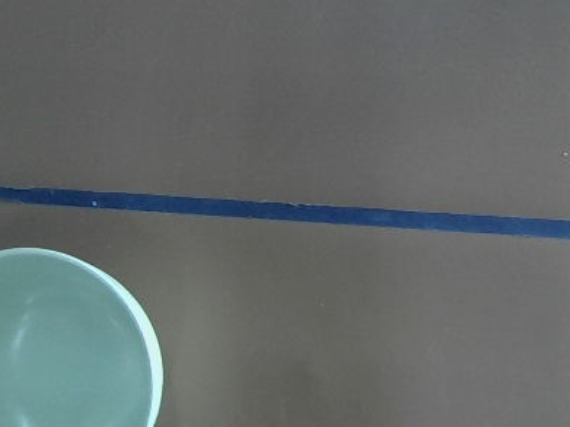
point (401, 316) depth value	14.7 in
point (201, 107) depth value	15.8 in
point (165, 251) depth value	15.8 in
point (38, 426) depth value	15.8 in
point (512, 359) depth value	14.3 in
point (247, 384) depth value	15.2 in
